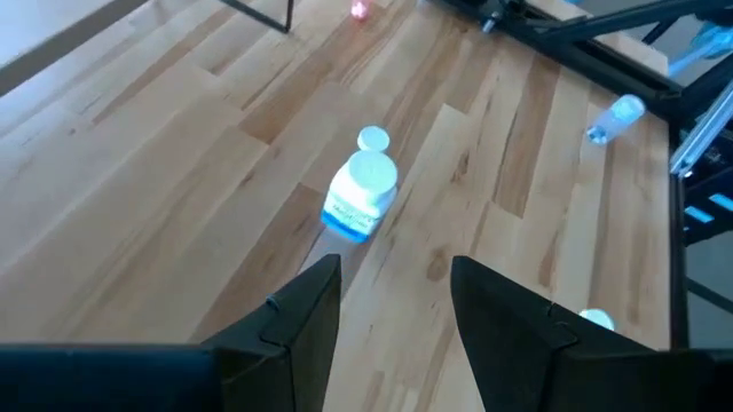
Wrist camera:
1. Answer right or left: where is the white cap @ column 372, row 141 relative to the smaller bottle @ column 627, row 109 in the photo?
left
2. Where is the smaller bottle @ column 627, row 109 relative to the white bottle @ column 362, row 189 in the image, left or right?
right
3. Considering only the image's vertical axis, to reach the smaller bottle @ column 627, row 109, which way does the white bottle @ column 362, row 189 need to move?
up
